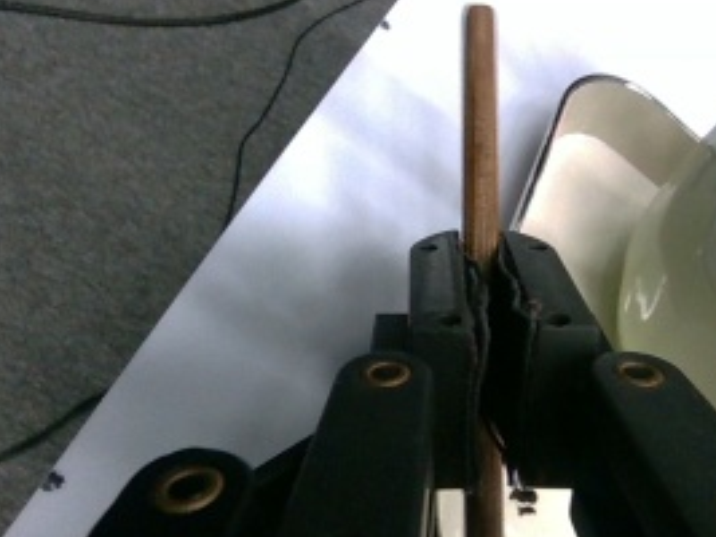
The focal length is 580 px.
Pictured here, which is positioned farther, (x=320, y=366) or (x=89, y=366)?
(x=89, y=366)

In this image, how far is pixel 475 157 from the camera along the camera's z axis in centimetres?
10.1

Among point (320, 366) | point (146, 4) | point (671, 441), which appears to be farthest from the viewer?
point (146, 4)

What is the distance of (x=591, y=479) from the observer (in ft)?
0.235

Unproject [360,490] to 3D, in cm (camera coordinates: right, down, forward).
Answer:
(0.0, 2.1, 5.4)

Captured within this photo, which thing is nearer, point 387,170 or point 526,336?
point 526,336

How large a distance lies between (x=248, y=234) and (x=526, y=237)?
0.174ft

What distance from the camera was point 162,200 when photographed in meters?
0.775

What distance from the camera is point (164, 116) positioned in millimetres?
815

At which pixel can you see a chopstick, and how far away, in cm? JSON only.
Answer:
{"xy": [478, 114], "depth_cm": 10.2}

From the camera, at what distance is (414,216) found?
0.440ft

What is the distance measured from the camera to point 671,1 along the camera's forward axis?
0.746ft

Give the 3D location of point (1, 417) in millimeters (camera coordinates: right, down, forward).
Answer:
(-362, 152, 638)

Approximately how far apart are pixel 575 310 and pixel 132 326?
0.700 meters

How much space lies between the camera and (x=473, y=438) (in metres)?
0.079

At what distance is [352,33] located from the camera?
3.299 ft

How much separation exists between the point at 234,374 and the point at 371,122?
68 mm
